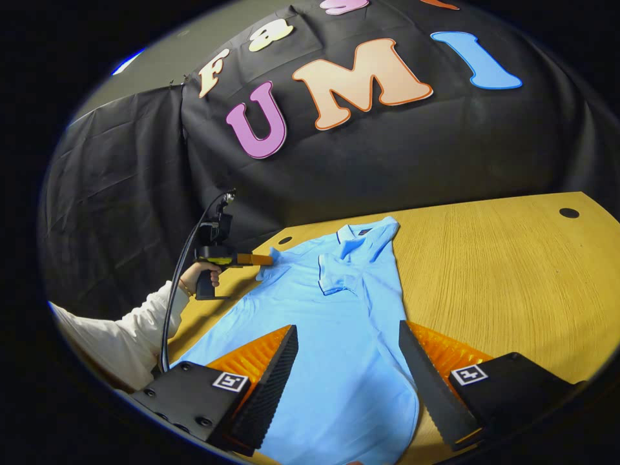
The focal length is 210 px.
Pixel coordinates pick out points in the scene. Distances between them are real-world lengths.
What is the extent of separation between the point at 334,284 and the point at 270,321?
0.451ft

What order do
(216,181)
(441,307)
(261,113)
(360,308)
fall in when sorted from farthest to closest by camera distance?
1. (216,181)
2. (261,113)
3. (360,308)
4. (441,307)

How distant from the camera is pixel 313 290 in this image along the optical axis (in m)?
0.37

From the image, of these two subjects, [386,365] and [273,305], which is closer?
[386,365]

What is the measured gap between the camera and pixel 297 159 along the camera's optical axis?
66.8 cm

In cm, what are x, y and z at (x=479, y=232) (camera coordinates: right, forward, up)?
(33.7, 31.4, 0.3)

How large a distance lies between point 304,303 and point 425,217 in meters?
0.39

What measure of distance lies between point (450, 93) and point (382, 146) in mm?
278

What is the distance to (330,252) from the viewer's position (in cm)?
49.8

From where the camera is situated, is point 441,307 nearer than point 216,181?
Yes

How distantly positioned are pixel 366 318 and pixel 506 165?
1.852 ft

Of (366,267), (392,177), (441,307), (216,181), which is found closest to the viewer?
(441,307)

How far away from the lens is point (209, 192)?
0.95 meters

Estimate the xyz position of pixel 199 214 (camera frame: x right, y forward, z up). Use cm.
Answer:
(-58.1, 97.0, 11.0)

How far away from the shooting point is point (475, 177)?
409 mm

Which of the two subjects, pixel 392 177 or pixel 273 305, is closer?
pixel 273 305

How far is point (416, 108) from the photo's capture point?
1.317 ft

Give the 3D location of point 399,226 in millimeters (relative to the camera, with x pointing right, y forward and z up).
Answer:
(224, 488, 19)

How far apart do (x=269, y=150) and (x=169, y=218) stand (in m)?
0.61

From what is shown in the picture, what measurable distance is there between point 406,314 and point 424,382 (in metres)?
0.18

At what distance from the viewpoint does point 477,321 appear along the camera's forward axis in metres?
0.16

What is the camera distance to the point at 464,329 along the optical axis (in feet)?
0.54

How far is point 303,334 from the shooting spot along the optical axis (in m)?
0.27
